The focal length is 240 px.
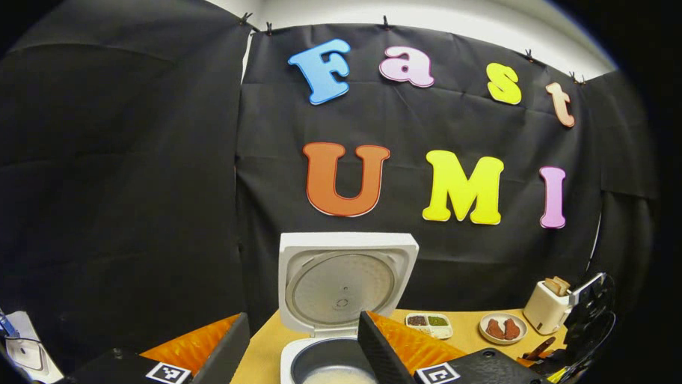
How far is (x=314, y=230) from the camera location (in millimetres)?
891

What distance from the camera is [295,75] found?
882 mm

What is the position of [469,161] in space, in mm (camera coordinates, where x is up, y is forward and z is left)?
(143, 824, -501)

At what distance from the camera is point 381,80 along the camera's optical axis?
847mm

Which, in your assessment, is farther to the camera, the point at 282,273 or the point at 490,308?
the point at 490,308

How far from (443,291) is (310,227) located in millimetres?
615

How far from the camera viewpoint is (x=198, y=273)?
67.7 cm

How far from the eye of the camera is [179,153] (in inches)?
24.52

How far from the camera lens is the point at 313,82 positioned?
2.875ft

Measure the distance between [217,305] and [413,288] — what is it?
2.542 feet

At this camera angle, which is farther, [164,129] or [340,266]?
[164,129]

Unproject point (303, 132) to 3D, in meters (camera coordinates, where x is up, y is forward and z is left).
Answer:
(0.264, 0.888, 0.137)

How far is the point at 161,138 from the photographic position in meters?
0.558

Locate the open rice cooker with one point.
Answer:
(332, 360)

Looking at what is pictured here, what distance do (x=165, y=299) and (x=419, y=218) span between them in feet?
3.120

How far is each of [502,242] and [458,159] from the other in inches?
16.82

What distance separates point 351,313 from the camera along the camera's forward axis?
390mm

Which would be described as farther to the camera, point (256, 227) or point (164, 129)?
point (256, 227)
